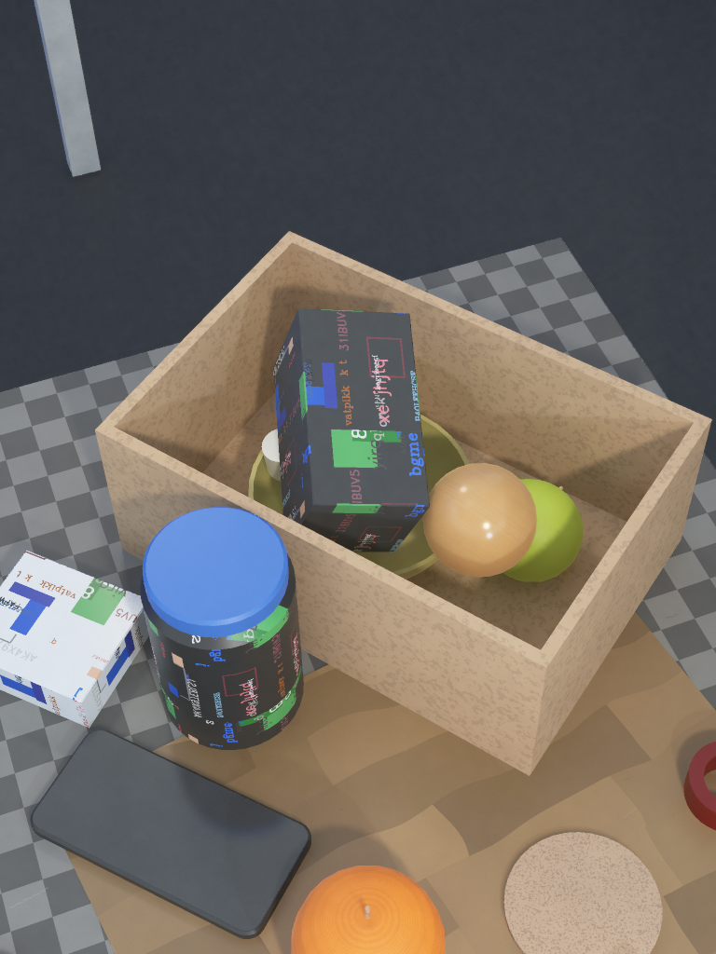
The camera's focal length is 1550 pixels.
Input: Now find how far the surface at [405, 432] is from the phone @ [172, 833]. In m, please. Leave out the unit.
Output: 0.263
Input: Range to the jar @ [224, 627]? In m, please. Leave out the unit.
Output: 0.806
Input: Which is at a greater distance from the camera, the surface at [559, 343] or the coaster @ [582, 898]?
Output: surface at [559, 343]
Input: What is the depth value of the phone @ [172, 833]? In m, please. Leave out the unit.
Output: 0.868
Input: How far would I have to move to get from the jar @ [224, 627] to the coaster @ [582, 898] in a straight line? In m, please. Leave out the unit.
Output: 0.248
